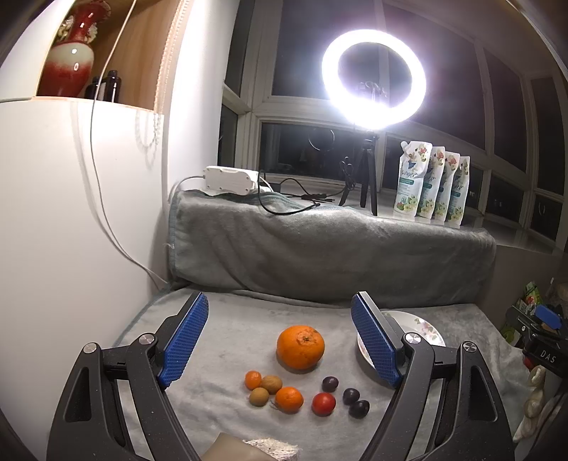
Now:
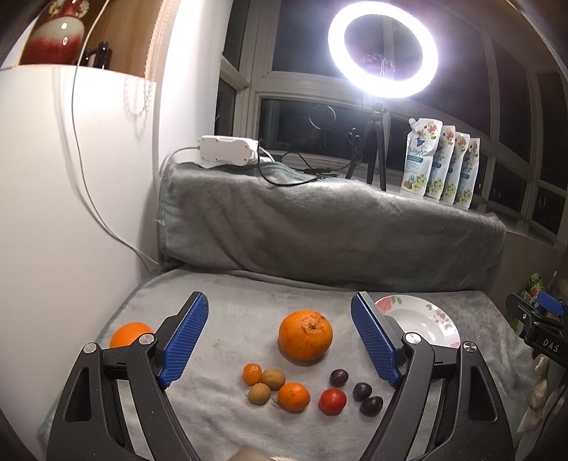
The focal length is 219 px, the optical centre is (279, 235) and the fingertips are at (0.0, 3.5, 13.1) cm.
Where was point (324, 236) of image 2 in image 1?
[318, 259]
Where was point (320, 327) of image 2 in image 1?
[313, 340]
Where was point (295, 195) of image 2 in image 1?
[291, 223]
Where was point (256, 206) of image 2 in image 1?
[257, 233]
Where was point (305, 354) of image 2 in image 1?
[299, 363]
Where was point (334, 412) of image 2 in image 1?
[325, 413]
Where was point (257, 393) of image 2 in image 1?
[257, 396]
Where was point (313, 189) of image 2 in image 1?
[308, 217]
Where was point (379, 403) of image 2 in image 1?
[366, 406]
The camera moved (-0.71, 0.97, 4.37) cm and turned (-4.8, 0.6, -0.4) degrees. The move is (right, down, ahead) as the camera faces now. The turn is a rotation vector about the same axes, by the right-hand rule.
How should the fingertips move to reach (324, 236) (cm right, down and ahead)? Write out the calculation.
In image 1: (318, 259)
Lens distortion: small
Corrected for the turn = (318, 259) rotated by (4.8, -0.6, 0.4) degrees = (315, 241)
Parallax in x = 315 − 324 = -9 px, too small to triangulate
Depth ≈ 37.4 cm
Right of the camera = (x − centre x) × depth / focal length = (324 − 279) × 37.4 / 219 = 7.7 cm
Down from the camera = (y − centre y) × depth / focal length = (236 − 235) × 37.4 / 219 = 0.2 cm
Offset = (right, down, depth) − fingertips = (7.7, 0.2, 37.4) − (0.0, 3.5, 13.1) = (7.7, -3.3, 24.3) cm
Between the fingers? no
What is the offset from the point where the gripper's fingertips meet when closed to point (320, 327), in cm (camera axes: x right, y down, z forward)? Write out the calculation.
In image 1: (313, 340)
Lens distortion: small
Corrected for the turn = (313, 340) rotated by (4.8, -0.6, 0.4) degrees = (309, 318)
Parallax in x = 309 − 320 = -11 px
Pixels from centre = 309 − 279 = 30 px
Depth = (focal length × move right − pixels from centre × move ahead) / parallax = (219 × (-0.71) − 30 × 4.37) / (-11) = (-155.49 − 131.1) / (-11) = -286.59 / (-11) = 26.1 cm
Right of the camera ≈ 5.2 cm
Down from the camera ≈ 11.8 cm
Offset = (right, down, depth) − fingertips = (5.2, 11.8, 26.1) − (0.0, 3.5, 13.1) = (5.2, 8.3, 13.0) cm
Between the fingers? no
